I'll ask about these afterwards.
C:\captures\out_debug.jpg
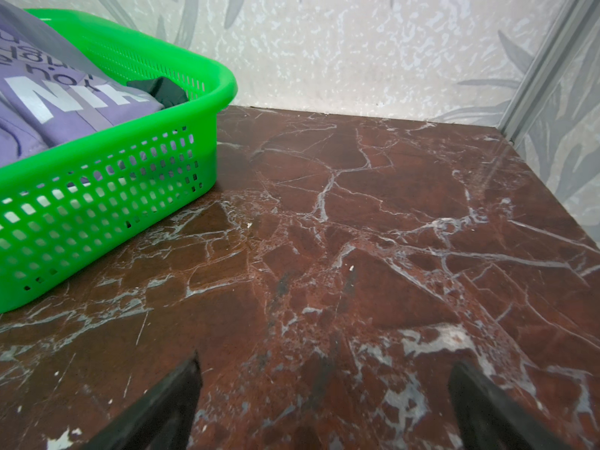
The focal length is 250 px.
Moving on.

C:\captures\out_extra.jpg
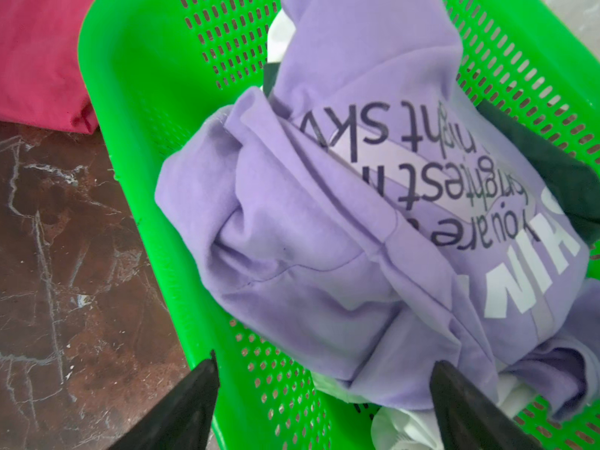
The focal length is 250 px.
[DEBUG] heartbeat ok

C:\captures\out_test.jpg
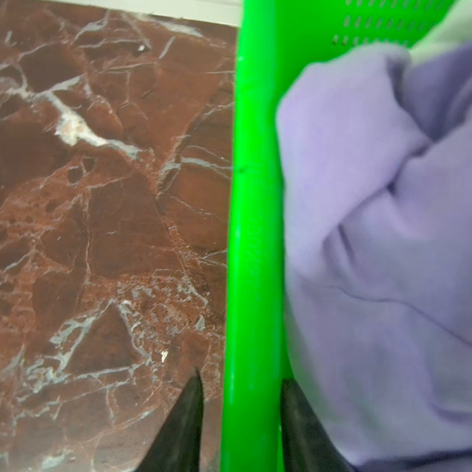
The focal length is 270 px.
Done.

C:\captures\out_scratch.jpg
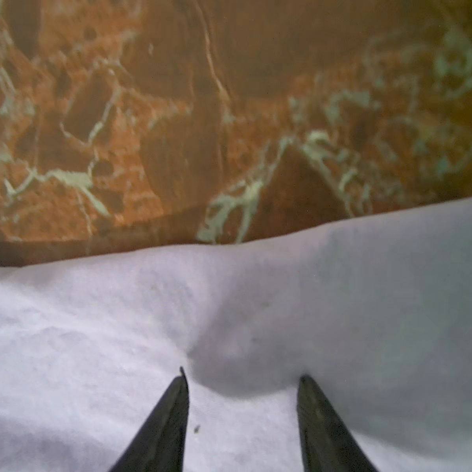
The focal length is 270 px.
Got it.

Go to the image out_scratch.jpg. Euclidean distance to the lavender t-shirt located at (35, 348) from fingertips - 96 mm
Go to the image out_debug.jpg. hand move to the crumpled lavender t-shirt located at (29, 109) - 202 mm to the left, 76 mm up, 133 mm forward
